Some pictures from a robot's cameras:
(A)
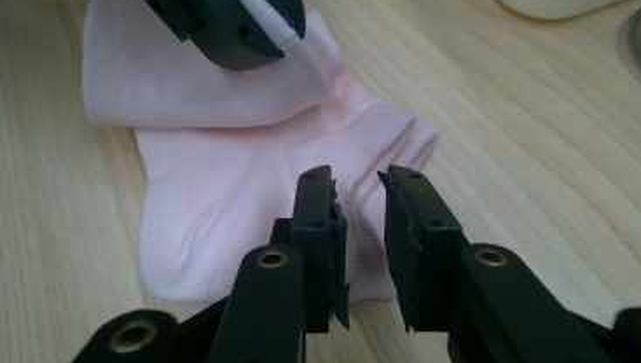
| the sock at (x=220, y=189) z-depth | 119 millimetres. |
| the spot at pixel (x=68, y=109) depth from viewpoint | 153 millimetres. |
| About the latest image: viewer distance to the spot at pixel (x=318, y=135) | 120 millimetres. |
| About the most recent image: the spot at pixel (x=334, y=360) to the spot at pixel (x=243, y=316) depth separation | 59 millimetres. |
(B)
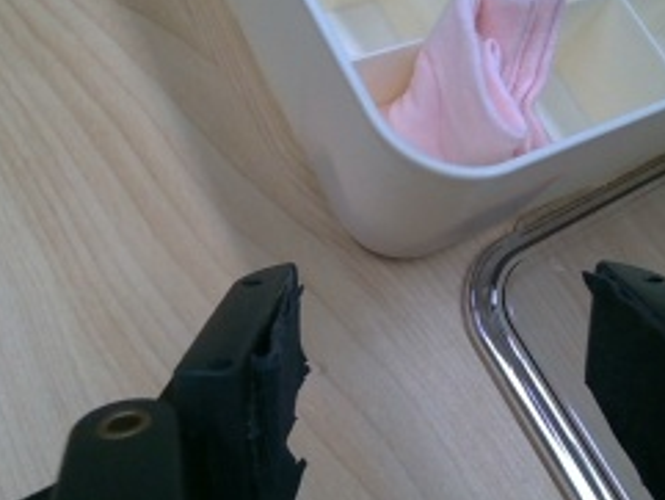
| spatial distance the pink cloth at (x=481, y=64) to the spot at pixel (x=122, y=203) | 125 millimetres. |
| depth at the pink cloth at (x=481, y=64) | 168 millimetres. |
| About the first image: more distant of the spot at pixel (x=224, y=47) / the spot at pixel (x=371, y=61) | The spot at pixel (x=371, y=61). |
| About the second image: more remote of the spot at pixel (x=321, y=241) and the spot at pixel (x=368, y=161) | The spot at pixel (x=321, y=241). |
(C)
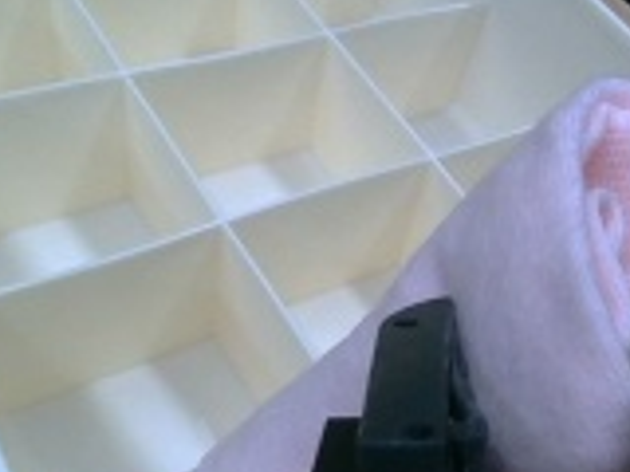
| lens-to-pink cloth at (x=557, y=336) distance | 86 millimetres. |
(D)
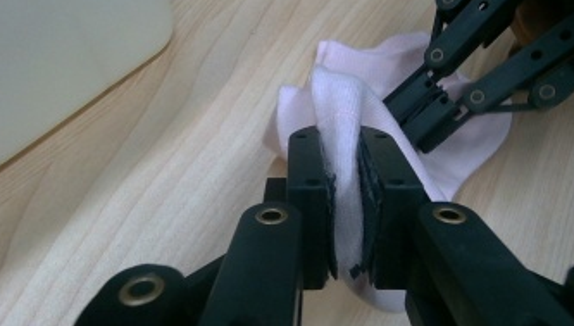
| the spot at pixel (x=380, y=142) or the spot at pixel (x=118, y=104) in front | The spot at pixel (x=380, y=142). |
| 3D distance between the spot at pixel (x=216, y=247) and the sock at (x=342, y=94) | 84 millimetres. |
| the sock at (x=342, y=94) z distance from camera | 106 millimetres. |
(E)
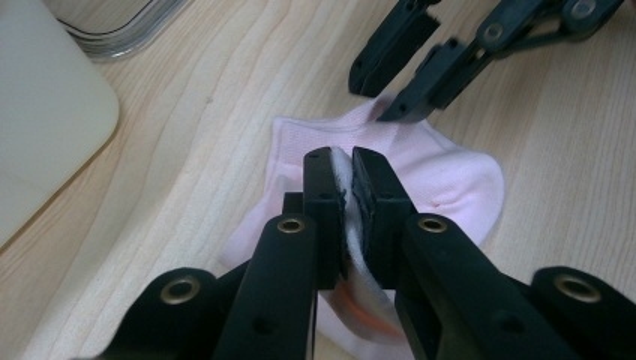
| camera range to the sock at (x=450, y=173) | 132 millimetres. |
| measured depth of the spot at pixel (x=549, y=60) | 176 millimetres. |
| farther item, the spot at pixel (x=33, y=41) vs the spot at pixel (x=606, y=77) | The spot at pixel (x=606, y=77). |
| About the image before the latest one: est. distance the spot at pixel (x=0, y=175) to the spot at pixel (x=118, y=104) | 56 millimetres. |
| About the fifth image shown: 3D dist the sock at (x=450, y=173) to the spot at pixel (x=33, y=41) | 159 millimetres. |
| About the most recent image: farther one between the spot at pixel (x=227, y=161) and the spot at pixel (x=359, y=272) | The spot at pixel (x=227, y=161). |
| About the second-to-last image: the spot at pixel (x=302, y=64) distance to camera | 204 millimetres. |
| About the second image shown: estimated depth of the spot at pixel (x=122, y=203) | 210 millimetres. |
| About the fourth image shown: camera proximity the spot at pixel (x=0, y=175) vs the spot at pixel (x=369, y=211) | The spot at pixel (x=369, y=211). |
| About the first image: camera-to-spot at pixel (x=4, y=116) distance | 153 millimetres. |
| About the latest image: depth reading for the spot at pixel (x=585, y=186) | 149 millimetres. |
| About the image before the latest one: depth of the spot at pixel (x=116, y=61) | 182 millimetres. |
